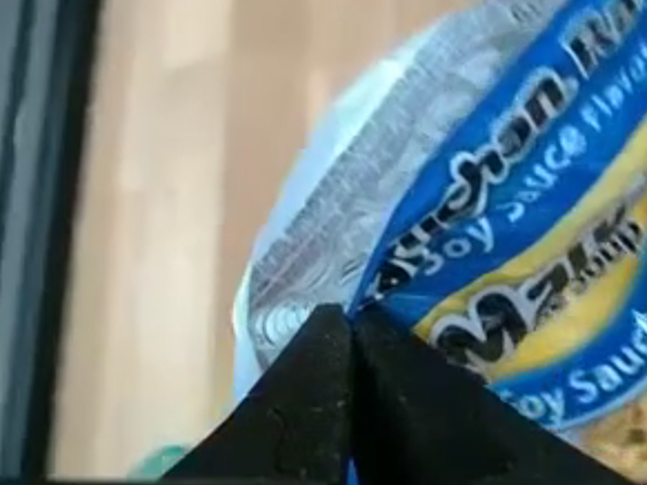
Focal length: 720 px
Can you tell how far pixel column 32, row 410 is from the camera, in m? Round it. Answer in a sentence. In this image, the depth of pixel column 32, row 410 is roughly 0.37 meters.
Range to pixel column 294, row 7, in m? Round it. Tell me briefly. Pixel column 294, row 7 sits 0.35 meters from the camera.
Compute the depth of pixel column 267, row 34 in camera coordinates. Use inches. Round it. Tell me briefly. Pixel column 267, row 34 is at a depth of 14 inches.
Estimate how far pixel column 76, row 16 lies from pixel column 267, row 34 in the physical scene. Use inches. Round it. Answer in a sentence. A straight line from pixel column 267, row 34 to pixel column 76, row 16 would be 6 inches long.
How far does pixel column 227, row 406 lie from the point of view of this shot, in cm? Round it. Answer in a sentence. The range from the camera to pixel column 227, row 406 is 32 centimeters.
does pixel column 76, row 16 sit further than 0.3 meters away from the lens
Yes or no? Yes.
